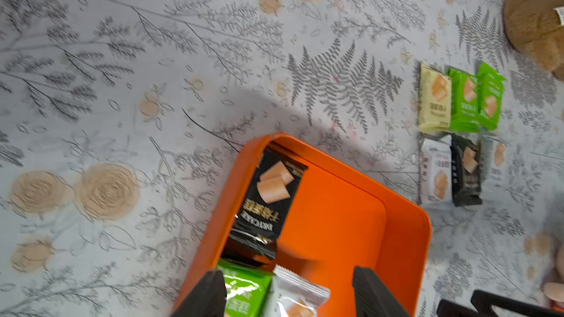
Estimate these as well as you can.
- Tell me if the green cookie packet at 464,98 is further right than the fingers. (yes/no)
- yes
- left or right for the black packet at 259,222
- left
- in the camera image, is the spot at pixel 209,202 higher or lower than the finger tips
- higher
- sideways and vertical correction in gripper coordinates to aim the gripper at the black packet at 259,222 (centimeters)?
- left by 1.9 centimeters / down by 5.7 centimeters
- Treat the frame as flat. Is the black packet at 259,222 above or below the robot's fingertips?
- above
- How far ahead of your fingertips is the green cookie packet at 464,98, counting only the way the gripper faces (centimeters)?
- 26.6 centimeters
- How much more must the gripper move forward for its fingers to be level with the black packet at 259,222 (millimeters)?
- 85 millimeters
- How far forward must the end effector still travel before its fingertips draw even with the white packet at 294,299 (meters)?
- 0.064 meters
